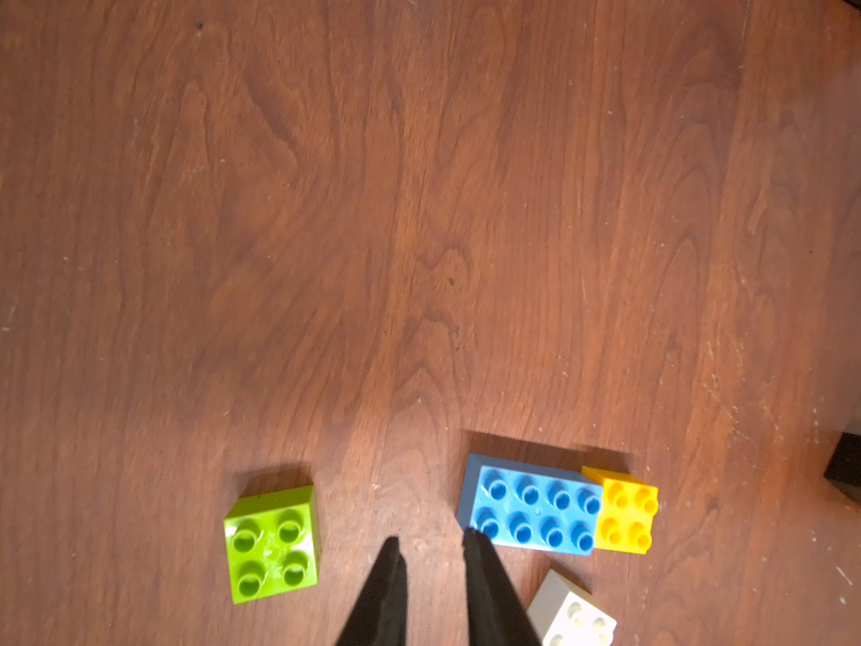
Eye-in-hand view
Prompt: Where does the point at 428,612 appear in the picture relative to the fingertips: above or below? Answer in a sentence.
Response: The point at 428,612 appears below the fingertips in the picture.

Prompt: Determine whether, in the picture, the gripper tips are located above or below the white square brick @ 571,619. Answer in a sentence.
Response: In the picture, the gripper tips are above the white square brick @ 571,619.

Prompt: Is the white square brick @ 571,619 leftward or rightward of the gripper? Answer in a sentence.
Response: The lateral correction needed for the white square brick @ 571,619 is to the right.

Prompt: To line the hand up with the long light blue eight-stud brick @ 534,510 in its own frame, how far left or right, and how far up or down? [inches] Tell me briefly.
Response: You'd move 1.6in right and 2.1in down.

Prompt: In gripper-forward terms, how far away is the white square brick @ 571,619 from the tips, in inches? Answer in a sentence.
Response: The fingertips would draw even with the white square brick @ 571,619 after a forward move of 1.3in.

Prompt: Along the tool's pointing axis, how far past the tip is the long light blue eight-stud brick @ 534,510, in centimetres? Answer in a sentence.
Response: The forward offset of the long light blue eight-stud brick @ 534,510 from the gripper's fingertips along the approach axis is 5.2cm.

